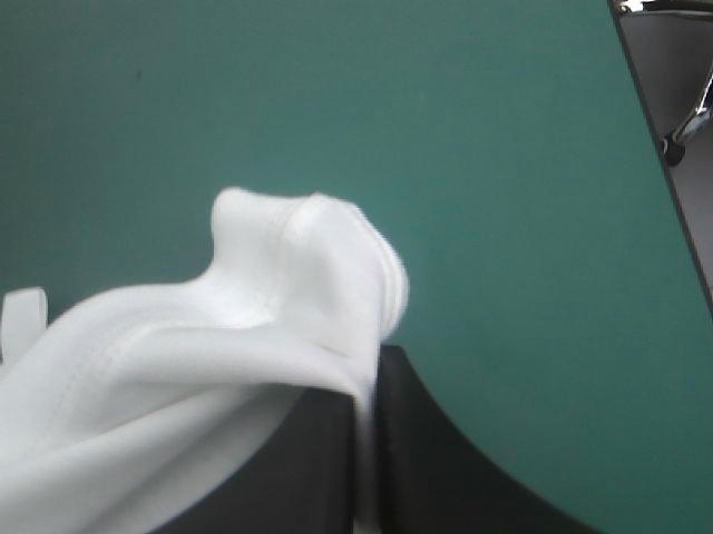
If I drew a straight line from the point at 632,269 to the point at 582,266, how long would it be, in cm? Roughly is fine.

Roughly 2 centimeters in a straight line.

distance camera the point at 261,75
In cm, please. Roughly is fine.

That's 17 centimeters.

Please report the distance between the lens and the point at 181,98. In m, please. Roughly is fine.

It's about 0.17 meters away.

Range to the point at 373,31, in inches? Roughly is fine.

Roughly 7 inches.

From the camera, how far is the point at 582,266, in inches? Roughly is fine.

Somewhere near 7 inches.

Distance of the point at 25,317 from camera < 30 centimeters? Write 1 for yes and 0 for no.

1

